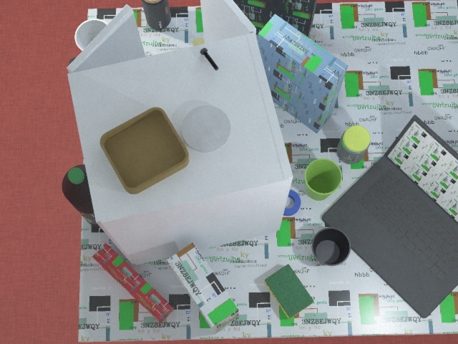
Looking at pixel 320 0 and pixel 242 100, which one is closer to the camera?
pixel 242 100

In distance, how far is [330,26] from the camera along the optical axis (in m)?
1.965

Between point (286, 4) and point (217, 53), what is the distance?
403 mm

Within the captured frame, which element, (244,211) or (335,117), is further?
(335,117)

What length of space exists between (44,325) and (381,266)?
122.6 centimetres

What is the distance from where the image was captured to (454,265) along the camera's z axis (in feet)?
5.867

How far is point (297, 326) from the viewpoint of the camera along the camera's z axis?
5.803 ft

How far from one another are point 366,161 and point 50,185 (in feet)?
3.985

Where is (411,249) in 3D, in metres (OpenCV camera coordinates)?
(0.419, 0.179, 1.799)

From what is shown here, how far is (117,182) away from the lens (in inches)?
53.83

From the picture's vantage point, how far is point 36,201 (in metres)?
2.632

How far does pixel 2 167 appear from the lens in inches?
104.92

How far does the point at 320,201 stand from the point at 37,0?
150.7 cm

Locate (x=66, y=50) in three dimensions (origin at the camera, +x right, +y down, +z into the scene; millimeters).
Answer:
(-578, -431, 2777)

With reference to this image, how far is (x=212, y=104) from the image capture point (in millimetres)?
1403

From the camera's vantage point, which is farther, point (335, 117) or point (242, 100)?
point (335, 117)

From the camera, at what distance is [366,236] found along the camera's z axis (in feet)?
5.935
